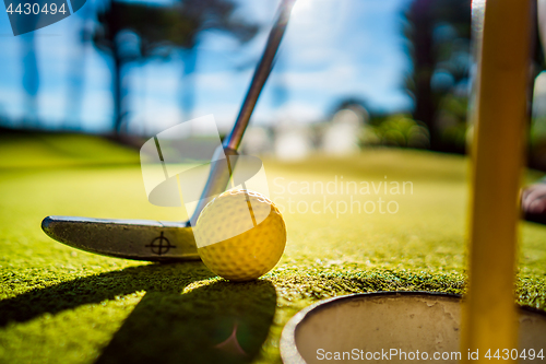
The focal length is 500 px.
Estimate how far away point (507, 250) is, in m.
0.132
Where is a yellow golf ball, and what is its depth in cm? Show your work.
Location: (240, 235)
Opposite edges: (237, 280), (244, 190)
Span in pixels = sqrt((244 - 237)**2 + (280 - 190)**2) = 90 px
Real span ~ 4.2 cm
Distance = focal length * real span / span in pixels = 500 * 4.2 / 90 = 23.3 cm
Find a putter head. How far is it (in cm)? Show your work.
Location: (125, 237)
Opposite edges: (42, 227), (196, 246)
Span in pixels = sqrt((196 - 42)**2 + (246 - 227)**2) = 155 px
Real span ~ 8.0 cm
Distance = focal length * real span / span in pixels = 500 * 8.0 / 155 = 25.8 cm
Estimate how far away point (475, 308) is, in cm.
13.5
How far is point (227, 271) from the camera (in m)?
0.229
